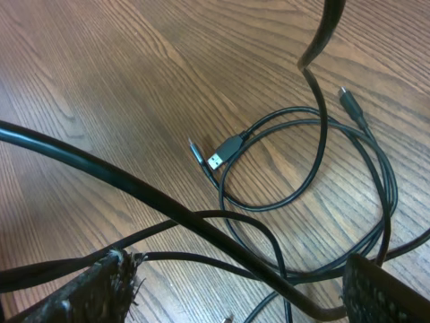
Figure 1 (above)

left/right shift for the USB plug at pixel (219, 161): Left: 2.5 cm.
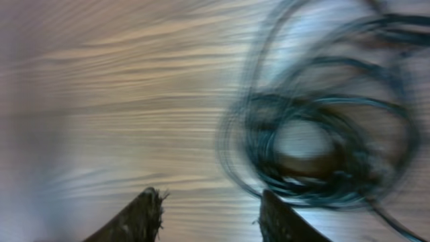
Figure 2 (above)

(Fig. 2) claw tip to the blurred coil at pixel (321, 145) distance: 13.1 cm.
